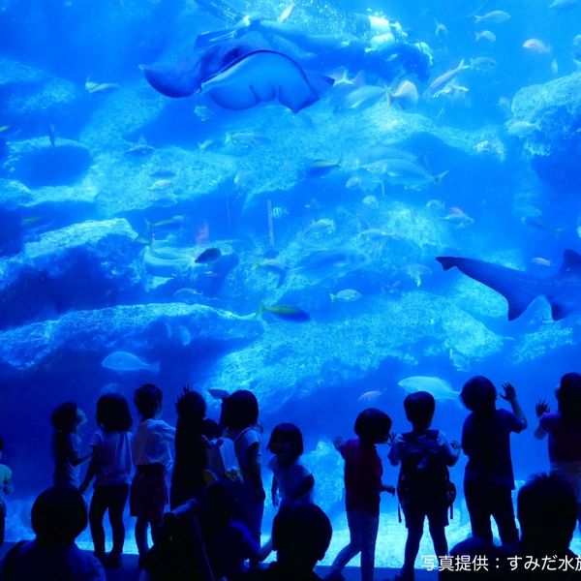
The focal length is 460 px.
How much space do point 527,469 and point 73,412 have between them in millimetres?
11317

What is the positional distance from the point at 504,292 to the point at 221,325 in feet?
24.2

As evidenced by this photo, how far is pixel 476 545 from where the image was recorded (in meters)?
1.61

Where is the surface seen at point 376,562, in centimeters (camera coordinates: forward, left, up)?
(693, -128, -406)

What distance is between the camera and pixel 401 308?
12.1 meters

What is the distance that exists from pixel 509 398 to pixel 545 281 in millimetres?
1088

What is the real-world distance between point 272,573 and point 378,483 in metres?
1.28

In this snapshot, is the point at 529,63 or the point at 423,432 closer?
the point at 423,432

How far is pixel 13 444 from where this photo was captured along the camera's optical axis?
8.68 meters

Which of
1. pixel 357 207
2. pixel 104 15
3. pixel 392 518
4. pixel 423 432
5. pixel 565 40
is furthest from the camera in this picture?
pixel 565 40

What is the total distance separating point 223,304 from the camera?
41.7ft

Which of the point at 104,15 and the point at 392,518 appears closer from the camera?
the point at 392,518

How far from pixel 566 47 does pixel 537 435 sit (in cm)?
2983

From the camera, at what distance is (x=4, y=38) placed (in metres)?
19.7

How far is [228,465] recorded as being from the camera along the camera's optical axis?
8.94 ft

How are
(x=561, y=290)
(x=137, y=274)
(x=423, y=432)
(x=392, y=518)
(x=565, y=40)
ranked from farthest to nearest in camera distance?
(x=565, y=40) > (x=137, y=274) > (x=392, y=518) > (x=561, y=290) > (x=423, y=432)

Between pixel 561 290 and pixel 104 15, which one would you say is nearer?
pixel 561 290

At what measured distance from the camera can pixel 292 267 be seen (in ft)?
37.8

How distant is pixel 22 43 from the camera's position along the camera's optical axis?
20.0 meters

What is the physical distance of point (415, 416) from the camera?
269 centimetres

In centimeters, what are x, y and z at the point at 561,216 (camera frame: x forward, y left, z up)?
(1559, -911, 249)

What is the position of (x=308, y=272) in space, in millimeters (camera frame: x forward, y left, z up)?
(11094, -429, 429)

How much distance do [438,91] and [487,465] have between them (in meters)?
15.2
